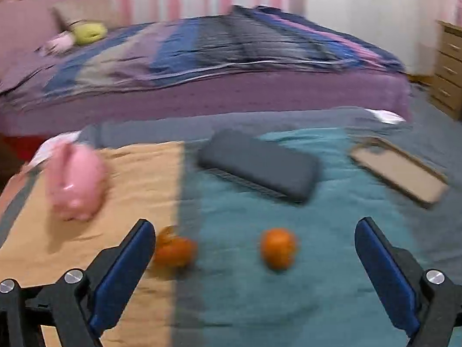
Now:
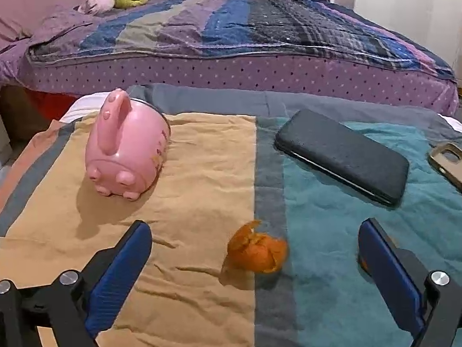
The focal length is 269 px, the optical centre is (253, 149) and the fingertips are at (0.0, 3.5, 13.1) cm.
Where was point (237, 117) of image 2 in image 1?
[167, 144]
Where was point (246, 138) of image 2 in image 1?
[173, 161]
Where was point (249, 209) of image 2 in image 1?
[170, 219]
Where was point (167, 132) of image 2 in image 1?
[107, 165]
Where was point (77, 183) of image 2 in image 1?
[45, 212]
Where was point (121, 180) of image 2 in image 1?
[73, 206]
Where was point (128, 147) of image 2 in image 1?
[76, 181]
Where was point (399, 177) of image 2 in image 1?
[307, 178]
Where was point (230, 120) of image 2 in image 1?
[161, 147]
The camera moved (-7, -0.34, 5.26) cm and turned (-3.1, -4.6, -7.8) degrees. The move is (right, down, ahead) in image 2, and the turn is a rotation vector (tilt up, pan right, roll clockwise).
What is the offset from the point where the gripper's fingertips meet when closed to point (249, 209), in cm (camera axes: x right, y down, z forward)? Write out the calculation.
In image 1: (170, 219)
Lens distortion: too large to triangulate
Estimated depth ≈ 23.0 cm
Right of the camera ≈ -0.3 cm
Down from the camera ≈ 5.3 cm
Offset = (right, down, depth) − fingertips = (-0.3, 5.3, 23.0) − (0.0, 3.5, 13.1) = (-0.3, 1.8, 9.9) cm
Between the fingers? no
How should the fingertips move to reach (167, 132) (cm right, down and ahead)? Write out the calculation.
In image 1: (107, 165)
Lens distortion: too large to triangulate
Estimated depth ≈ 24.8 cm
Right of the camera ≈ -8.2 cm
Down from the camera ≈ -1.6 cm
Offset = (right, down, depth) − fingertips = (-8.2, -1.6, 24.8) − (0.0, 3.5, 13.1) = (-8.2, -5.1, 11.7) cm
Between the fingers? no
